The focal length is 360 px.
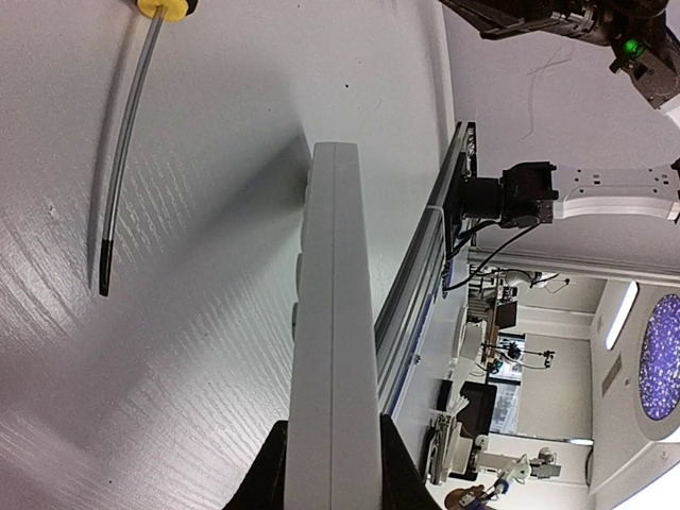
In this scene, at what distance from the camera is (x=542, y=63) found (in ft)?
1.610

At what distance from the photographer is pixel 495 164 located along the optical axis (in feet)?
2.148

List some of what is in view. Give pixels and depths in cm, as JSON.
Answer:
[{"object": "remote control", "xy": [332, 319], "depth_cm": 8.9}]

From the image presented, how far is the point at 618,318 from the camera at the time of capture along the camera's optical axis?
3.868 m

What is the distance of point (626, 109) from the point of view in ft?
1.525

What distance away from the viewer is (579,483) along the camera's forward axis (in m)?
3.312

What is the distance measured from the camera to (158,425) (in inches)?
3.82

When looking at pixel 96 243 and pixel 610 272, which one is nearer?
pixel 96 243

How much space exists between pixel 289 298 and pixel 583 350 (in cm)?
636.5

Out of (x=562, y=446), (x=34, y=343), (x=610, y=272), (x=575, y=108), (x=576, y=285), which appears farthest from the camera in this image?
(x=576, y=285)

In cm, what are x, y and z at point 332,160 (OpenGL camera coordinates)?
(0.1, 3.5, -14.1)

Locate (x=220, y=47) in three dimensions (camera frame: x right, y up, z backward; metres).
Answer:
(-0.037, 0.068, -0.107)

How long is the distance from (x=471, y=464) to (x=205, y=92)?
1.102 meters

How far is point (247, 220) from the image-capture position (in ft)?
0.432

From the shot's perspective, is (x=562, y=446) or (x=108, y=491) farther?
(x=562, y=446)

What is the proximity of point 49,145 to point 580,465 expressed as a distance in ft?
18.779

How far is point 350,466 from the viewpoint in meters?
0.063

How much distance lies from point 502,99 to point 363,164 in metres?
0.490
